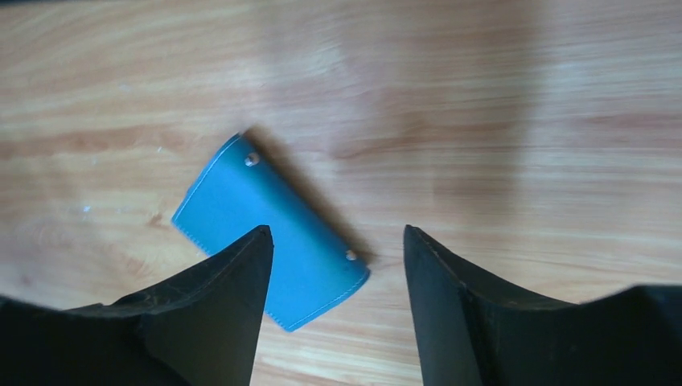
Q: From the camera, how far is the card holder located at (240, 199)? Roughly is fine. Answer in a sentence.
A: I'd estimate 187 mm.
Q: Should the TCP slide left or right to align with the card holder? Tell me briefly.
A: left
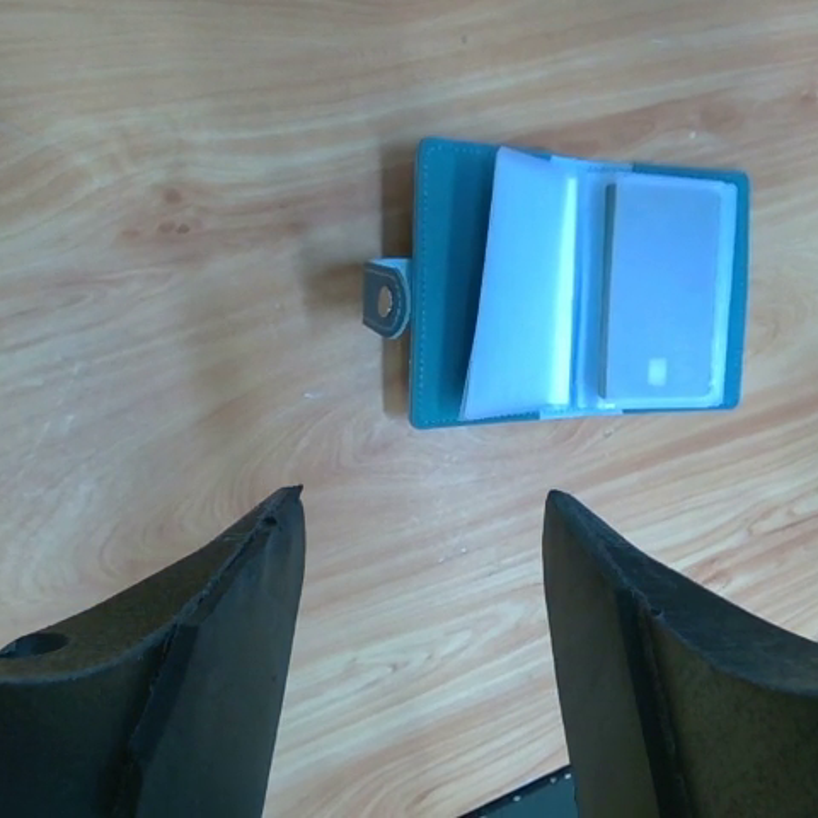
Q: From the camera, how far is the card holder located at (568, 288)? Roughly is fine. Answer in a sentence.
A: I'd estimate 289 mm.
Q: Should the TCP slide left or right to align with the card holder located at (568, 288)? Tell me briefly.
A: right
